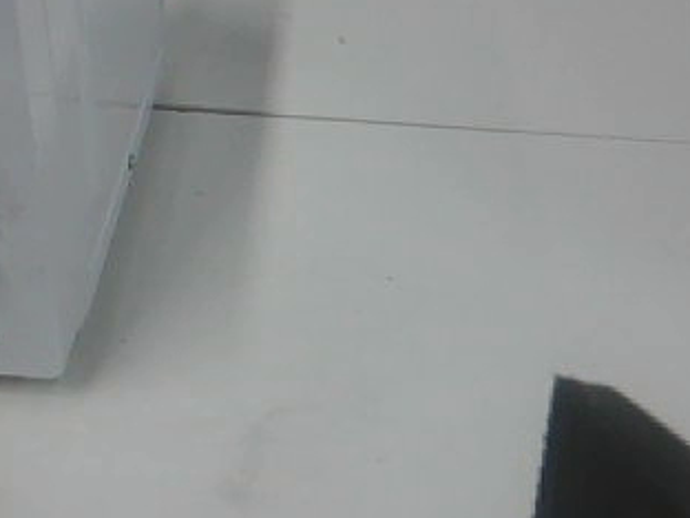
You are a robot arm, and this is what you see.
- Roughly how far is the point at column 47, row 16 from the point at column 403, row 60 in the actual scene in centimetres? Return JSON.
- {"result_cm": 38.7}
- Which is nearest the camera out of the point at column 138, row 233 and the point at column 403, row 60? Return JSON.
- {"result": "point at column 138, row 233"}
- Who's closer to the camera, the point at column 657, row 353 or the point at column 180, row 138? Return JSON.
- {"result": "point at column 657, row 353"}
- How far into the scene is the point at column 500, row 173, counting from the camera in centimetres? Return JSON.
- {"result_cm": 68.4}
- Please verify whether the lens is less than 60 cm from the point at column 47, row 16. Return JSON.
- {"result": true}
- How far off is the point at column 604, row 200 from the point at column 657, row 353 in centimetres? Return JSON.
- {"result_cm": 12.3}
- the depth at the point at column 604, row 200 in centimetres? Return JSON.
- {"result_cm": 67.3}
